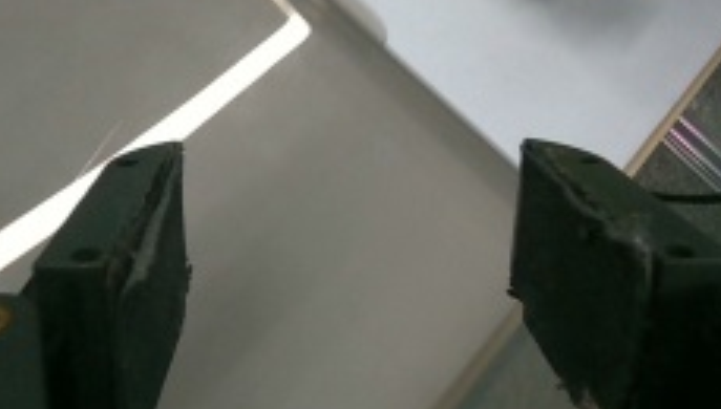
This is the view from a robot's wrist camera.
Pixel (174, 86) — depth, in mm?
Approx. 152 millimeters
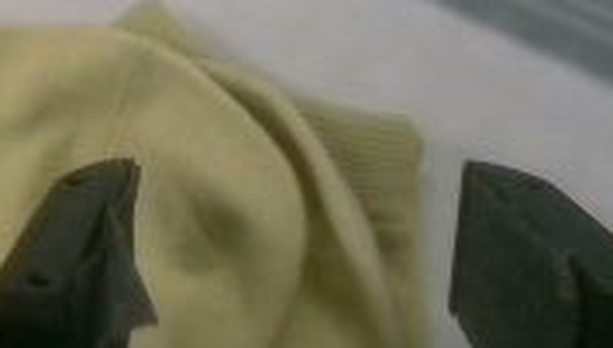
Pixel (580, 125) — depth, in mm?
Approx. 153 millimeters
